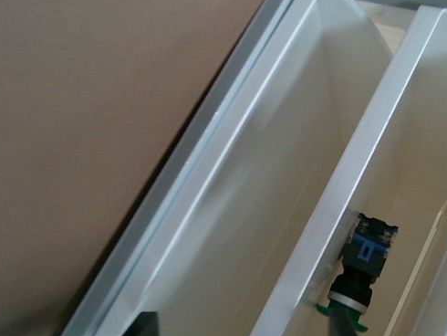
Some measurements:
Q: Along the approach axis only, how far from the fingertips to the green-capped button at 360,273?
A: About 91 mm.
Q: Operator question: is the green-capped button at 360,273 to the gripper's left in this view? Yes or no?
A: No
